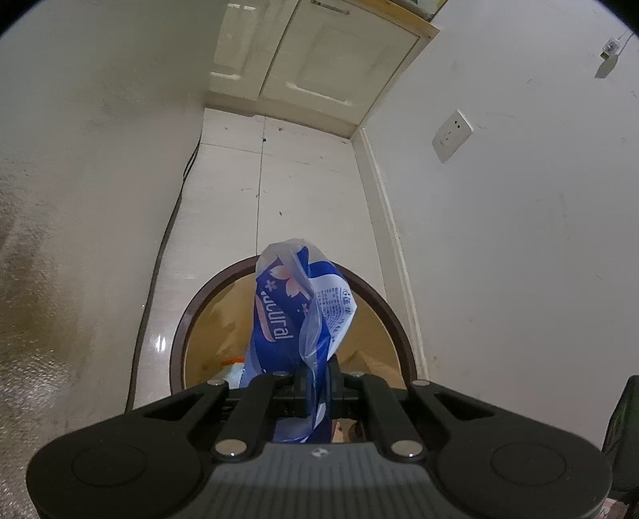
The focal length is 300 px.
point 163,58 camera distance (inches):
8.6
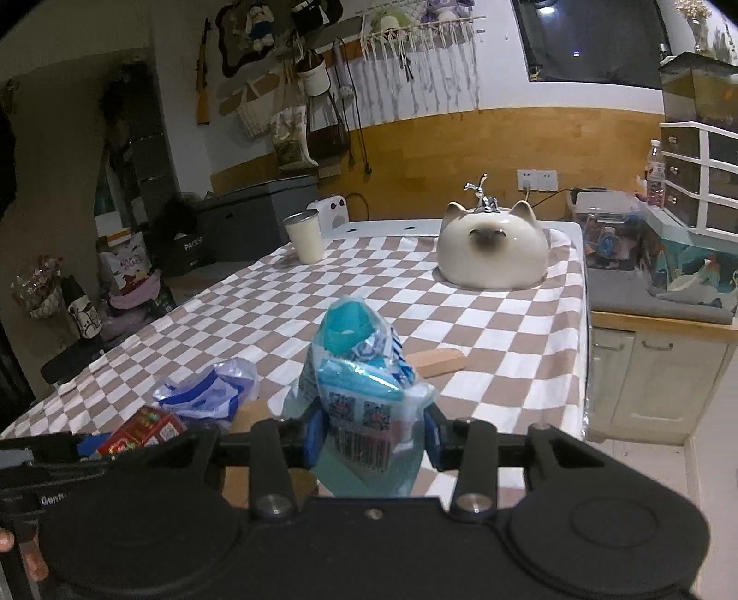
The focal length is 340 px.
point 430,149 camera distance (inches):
53.6
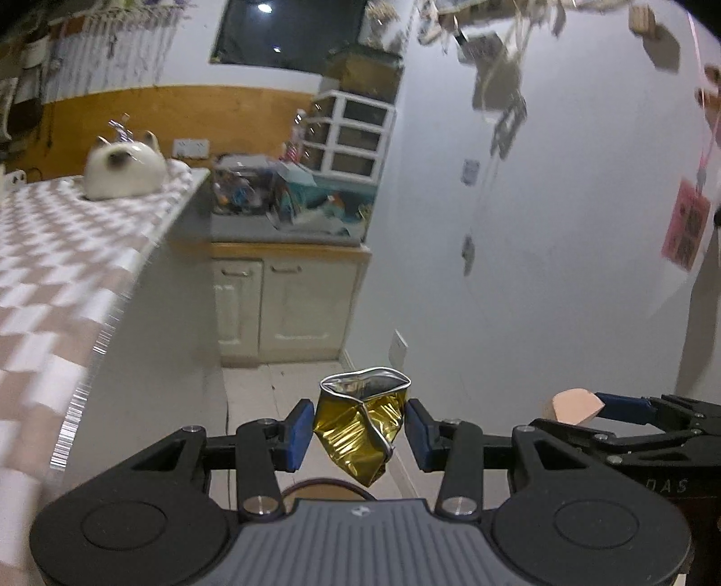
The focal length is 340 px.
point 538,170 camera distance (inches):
19.4
